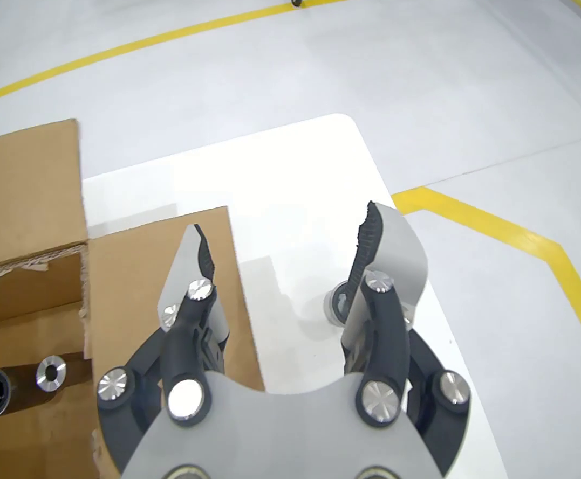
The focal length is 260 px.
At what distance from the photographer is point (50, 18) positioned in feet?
5.408

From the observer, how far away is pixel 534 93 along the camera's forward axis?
45.66 inches

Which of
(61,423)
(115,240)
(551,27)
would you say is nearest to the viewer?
(115,240)

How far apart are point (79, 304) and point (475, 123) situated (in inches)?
60.51

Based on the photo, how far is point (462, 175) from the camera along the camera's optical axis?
3.412 ft

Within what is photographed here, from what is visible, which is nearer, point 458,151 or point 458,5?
point 458,151

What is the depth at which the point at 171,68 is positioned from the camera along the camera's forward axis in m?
1.358

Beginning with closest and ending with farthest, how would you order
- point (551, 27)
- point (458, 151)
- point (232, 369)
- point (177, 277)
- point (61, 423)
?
point (177, 277)
point (232, 369)
point (61, 423)
point (458, 151)
point (551, 27)

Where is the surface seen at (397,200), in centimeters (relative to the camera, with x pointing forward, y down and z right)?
(102.3, -15.6, 43.4)

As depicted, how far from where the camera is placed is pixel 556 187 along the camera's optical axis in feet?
3.257

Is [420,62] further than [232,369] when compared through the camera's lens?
Yes

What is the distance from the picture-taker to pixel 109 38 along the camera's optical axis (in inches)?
58.61

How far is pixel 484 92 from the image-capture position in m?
1.177

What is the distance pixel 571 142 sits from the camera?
1.057 metres

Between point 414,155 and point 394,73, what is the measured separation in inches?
21.01

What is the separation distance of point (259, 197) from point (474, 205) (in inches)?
39.38

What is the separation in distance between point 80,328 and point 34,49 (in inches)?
92.77

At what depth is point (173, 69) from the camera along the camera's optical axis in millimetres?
1352

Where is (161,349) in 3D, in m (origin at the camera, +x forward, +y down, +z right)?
(0.074, 0.031, -0.037)

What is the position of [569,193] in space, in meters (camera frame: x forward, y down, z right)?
(0.981, -0.192, 1.207)

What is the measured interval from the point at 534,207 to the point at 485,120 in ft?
1.539

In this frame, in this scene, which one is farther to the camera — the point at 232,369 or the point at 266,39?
the point at 266,39

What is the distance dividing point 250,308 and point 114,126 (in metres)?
1.393
